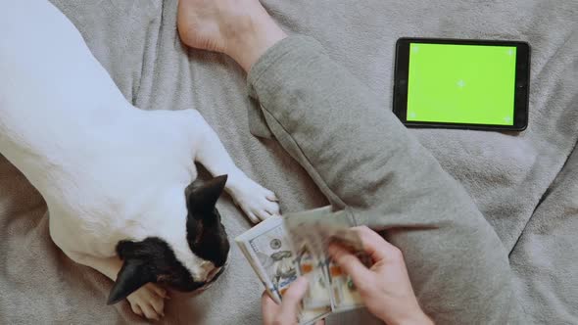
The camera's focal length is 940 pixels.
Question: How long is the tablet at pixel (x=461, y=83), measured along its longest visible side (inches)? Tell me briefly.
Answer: End to end, the tablet at pixel (x=461, y=83) spans about 7.9 inches.

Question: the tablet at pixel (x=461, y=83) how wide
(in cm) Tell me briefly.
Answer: The real width of the tablet at pixel (x=461, y=83) is roughly 13.1 centimetres.

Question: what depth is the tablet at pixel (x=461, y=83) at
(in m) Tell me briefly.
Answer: Along the camera's viewing axis, the tablet at pixel (x=461, y=83) is 1.415 metres out.

